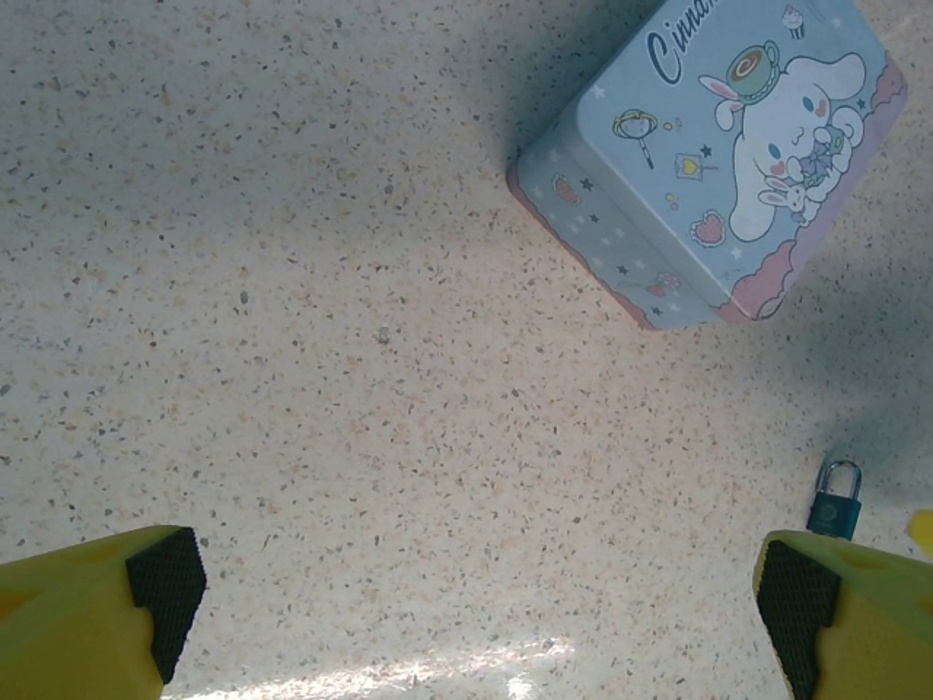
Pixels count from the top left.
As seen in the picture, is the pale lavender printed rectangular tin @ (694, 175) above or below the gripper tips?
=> Above.
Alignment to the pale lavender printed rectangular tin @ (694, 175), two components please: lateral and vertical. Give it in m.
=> Right 0.093 meters; up 0.029 meters.
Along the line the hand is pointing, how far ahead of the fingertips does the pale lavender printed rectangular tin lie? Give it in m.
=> Roughly 0.183 meters.
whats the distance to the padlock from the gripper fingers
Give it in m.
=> Roughly 0.336 meters.
